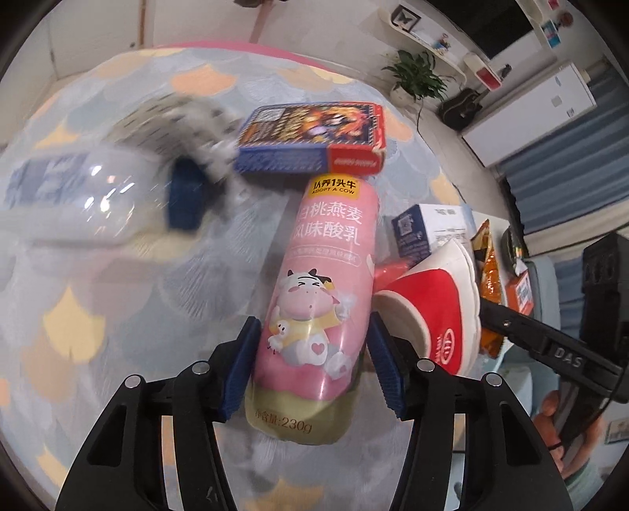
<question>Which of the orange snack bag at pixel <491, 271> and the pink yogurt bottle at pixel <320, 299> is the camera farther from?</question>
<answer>The orange snack bag is farther.</answer>
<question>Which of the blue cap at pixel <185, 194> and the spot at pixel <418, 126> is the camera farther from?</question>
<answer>The spot at pixel <418, 126> is farther.</answer>
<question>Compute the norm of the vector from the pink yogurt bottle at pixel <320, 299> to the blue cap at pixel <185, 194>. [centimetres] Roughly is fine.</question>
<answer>About 8 centimetres.</answer>
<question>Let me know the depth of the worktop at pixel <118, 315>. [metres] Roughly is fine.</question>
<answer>It's roughly 0.10 metres from the lens.</answer>
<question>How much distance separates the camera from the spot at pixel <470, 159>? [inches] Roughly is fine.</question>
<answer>It's roughly 77 inches from the lens.</answer>
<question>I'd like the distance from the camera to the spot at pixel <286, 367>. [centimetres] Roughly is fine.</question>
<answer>Estimated at 8 centimetres.</answer>
